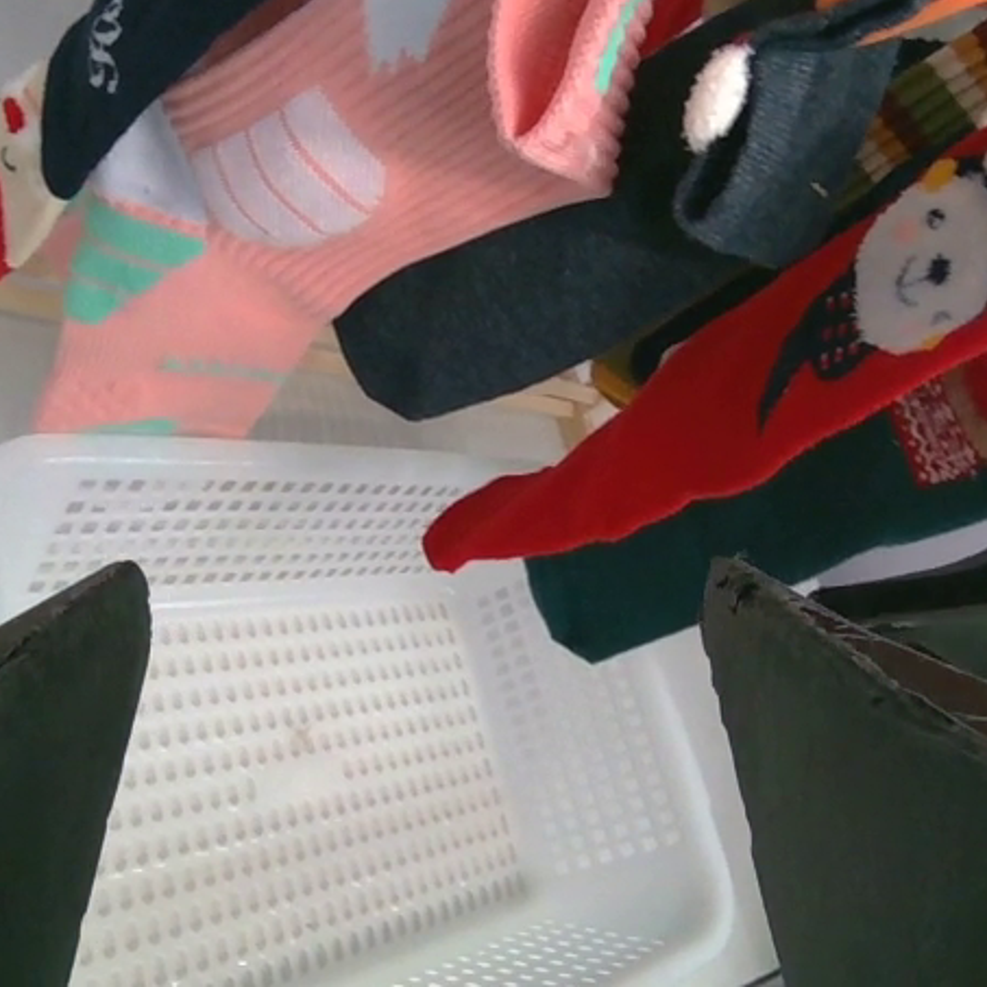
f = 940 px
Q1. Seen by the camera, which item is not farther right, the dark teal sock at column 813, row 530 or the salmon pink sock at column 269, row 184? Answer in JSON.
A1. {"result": "the salmon pink sock"}

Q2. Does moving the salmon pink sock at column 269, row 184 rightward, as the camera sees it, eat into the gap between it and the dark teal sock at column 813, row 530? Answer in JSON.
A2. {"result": "yes"}

